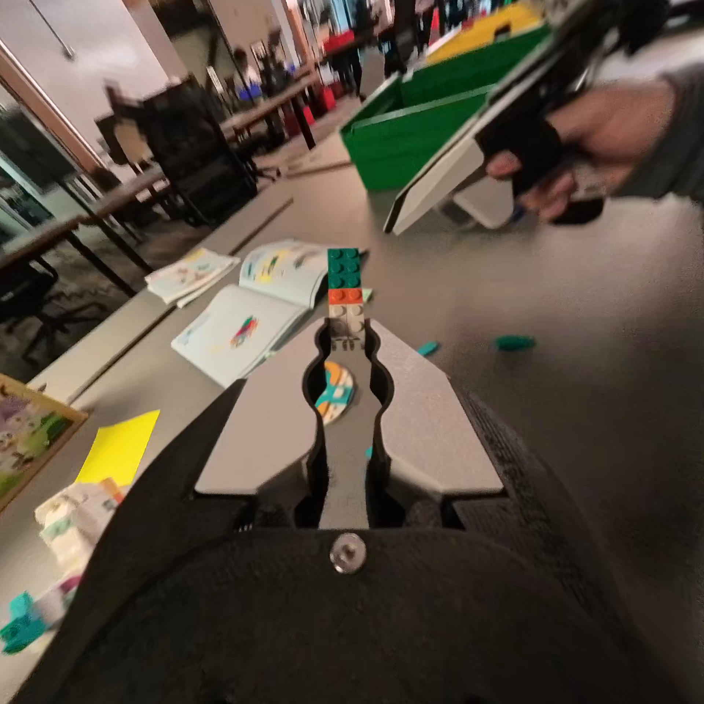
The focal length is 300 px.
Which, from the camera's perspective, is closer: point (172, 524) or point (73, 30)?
point (172, 524)

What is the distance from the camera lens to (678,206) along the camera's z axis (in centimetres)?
25.5

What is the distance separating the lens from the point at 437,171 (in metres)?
0.181

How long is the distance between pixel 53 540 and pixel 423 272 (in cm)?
37.3

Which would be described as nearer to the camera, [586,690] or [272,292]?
[586,690]

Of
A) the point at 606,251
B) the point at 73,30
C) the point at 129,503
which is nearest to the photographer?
the point at 129,503

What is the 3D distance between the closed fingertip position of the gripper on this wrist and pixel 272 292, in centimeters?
27.0

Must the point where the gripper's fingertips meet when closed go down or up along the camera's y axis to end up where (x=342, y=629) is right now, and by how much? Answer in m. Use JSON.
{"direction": "down", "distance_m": 0.055}

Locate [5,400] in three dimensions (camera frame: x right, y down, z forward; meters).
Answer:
(-0.347, 0.048, 0.296)

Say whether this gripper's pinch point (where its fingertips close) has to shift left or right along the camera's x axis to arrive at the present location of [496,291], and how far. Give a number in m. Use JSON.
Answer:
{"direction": "right", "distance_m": 0.130}

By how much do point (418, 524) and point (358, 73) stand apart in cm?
524.8

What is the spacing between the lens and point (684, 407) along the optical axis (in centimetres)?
16.2

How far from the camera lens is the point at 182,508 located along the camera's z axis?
6.0cm

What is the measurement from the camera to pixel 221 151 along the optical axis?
6.217ft

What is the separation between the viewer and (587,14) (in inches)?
5.93

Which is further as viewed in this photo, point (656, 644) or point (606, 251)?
point (606, 251)

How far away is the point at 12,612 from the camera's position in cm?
15.8

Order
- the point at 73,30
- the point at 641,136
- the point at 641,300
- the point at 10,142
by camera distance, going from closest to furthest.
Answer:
the point at 641,136 → the point at 641,300 → the point at 10,142 → the point at 73,30

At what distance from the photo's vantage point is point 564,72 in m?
0.151

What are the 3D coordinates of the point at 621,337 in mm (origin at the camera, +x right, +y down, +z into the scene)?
(182, -10, 200)

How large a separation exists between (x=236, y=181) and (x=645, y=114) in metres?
2.310

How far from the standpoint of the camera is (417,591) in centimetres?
4.6

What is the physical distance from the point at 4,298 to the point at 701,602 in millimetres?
3267

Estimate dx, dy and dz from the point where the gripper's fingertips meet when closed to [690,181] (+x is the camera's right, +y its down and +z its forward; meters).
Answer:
(0.201, -0.086, 0.023)

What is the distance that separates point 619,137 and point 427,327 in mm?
164

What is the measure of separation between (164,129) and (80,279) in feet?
10.052

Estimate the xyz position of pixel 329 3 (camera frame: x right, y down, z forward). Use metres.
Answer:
(-0.358, -5.618, 4.766)
